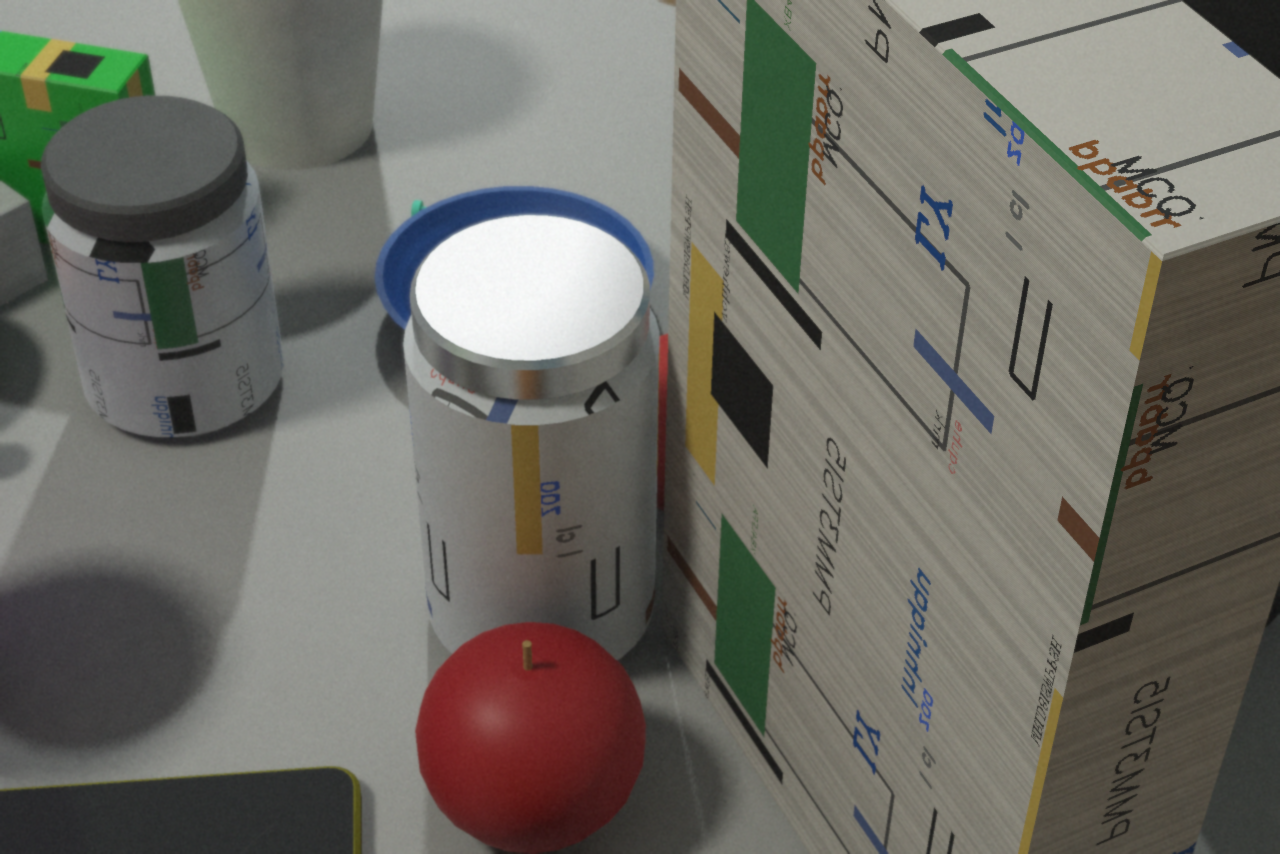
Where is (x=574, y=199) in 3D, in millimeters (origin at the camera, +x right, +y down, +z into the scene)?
(-26, -90, 835)

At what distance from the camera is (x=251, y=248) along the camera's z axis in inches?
28.52

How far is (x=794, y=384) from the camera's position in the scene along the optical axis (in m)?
0.535

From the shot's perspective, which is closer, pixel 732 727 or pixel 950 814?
pixel 950 814

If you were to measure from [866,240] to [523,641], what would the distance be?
19.1 cm

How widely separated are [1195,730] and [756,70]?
18.7 centimetres

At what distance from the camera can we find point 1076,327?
404 millimetres

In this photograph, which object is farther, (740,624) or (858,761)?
(740,624)

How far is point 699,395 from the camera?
599mm

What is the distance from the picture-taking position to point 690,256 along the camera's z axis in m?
0.573

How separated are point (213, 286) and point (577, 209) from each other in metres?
0.174

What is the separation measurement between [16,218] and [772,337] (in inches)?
14.88

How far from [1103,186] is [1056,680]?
120mm

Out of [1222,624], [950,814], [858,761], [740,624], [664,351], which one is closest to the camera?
[1222,624]

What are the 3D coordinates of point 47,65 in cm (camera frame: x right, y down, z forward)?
(-22.3, -13.6, 79.0)

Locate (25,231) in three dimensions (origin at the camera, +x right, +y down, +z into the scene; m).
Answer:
(-0.235, -0.075, 0.804)

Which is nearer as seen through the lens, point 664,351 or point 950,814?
point 950,814

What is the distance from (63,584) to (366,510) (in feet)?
0.344

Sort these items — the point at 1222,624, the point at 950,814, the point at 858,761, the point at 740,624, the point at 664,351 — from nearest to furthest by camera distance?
the point at 1222,624 → the point at 950,814 → the point at 858,761 → the point at 740,624 → the point at 664,351

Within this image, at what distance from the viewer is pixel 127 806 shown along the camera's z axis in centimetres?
63.1

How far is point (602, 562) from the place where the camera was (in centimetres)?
64.0

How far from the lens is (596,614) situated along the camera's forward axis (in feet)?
2.149

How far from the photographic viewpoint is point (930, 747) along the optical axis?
1.724 ft
